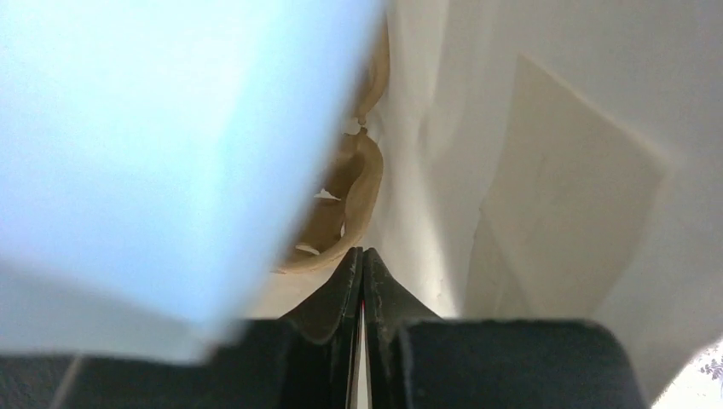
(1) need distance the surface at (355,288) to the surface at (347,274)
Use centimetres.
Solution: 0.9
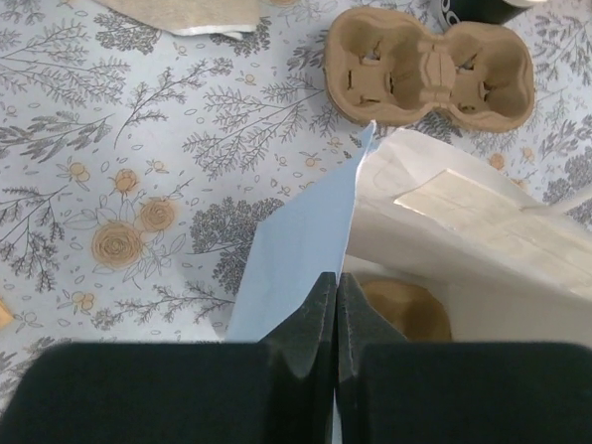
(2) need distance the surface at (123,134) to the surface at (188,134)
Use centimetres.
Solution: 5.3
